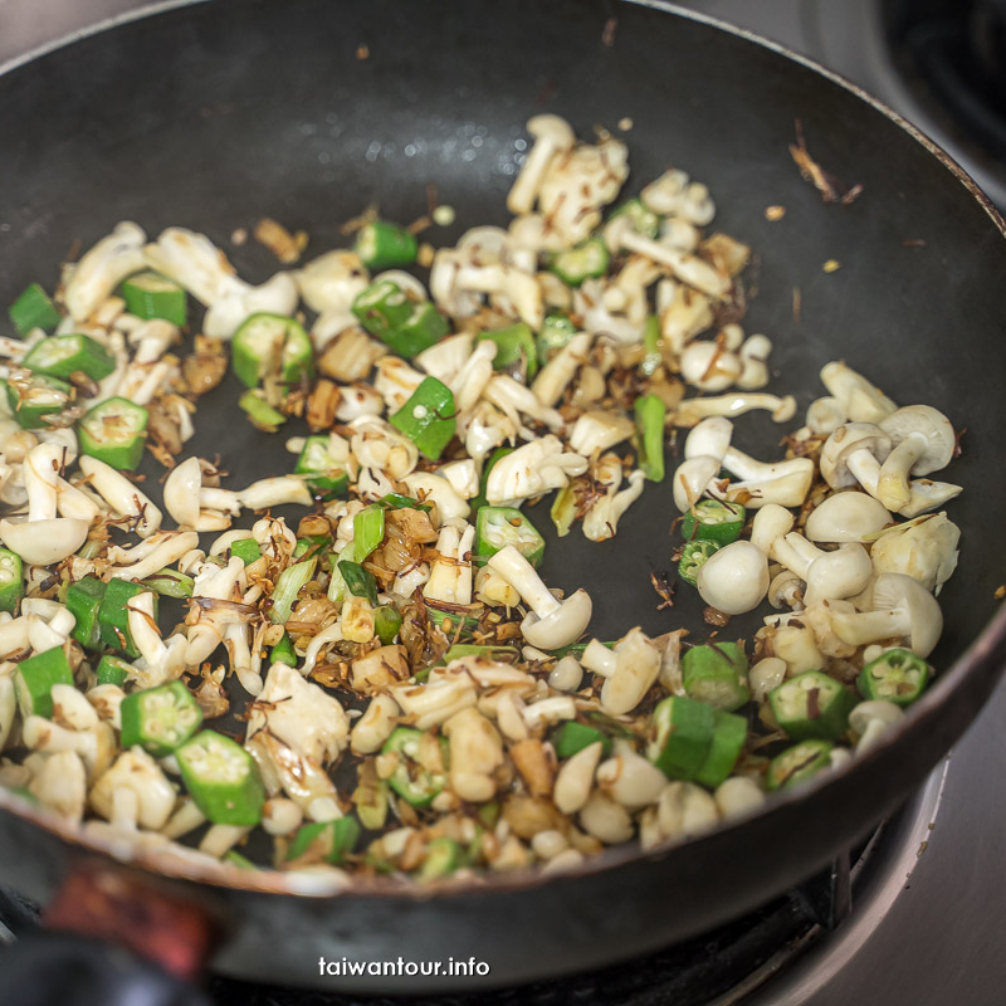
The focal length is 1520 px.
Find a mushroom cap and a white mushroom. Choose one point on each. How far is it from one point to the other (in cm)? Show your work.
Mushroom cap: pixel (919, 551), depth ≈ 34.5 cm
White mushroom: pixel (865, 468), depth ≈ 36.3 cm
Difference in the image plane ≈ 2.0 cm
Depth difference = 36.3 - 34.5 = 1.8 cm
Straight-line distance = √(difference in the image plane² + depth difference²) = √(2.0² + 1.8²) = 2.7 cm
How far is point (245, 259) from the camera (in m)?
0.43
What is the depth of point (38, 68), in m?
0.39
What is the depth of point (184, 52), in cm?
41.2
